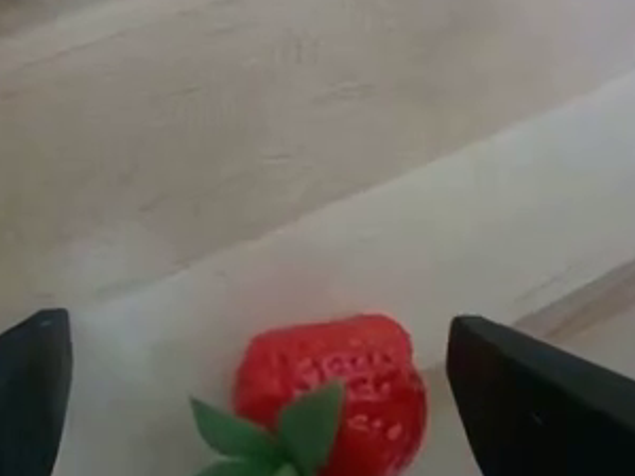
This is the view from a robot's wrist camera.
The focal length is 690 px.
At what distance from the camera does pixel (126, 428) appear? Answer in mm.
It's 118 millimetres away.
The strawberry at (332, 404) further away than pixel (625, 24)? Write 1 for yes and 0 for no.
0
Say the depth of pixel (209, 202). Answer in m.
0.113 metres.
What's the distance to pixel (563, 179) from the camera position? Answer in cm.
Looks like 15.4 centimetres.
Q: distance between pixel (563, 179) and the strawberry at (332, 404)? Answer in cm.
7.9 centimetres or so.
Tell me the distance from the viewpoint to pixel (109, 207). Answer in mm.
It's roughly 104 millimetres from the lens.
